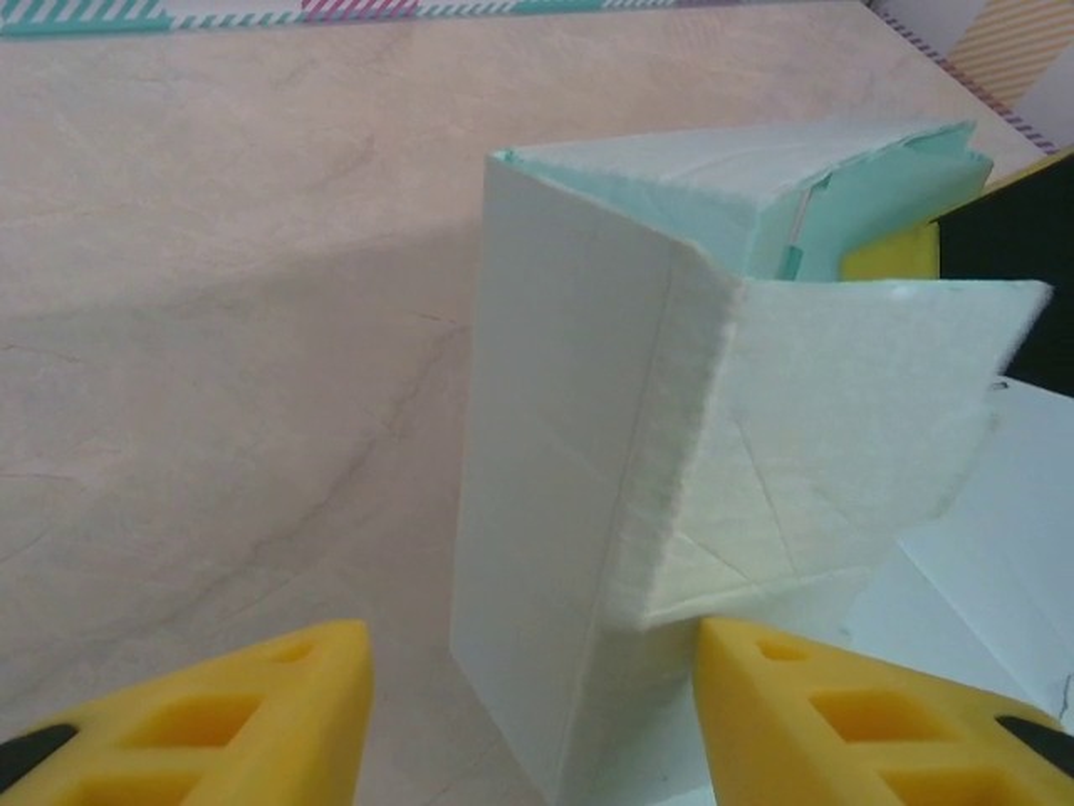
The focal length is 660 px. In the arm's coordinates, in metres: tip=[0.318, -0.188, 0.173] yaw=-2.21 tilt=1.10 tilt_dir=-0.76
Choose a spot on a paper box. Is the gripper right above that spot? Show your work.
Paper box: at (710, 429)
Going straight down, the gripper lands at: (424, 786)
Gap right in the picture ≈ 0.011 m
Gap up in the picture ≈ 0.013 m
Picture right, in the arm's axes = (cos(yaw), sin(yaw)) = (cos(-2.21), sin(-2.21)) = (-0.597, -0.803)
Picture up, in the arm's axes = (-sin(yaw), cos(yaw)) = (0.803, -0.597)
Move = gap right × picture right + gap up × picture up = 0.011 × (-0.597, -0.803) + 0.013 × (0.803, -0.597) = (0.004, -0.017) m
Goal = tip + move = (0.318, -0.188) + (0.004, -0.017) = (0.322, -0.205) m
Distance to move = √(0.004² + (-0.017)²) = 0.017 m
Lined up (within 0.02 m)? 0.017 < 0.02, so yes
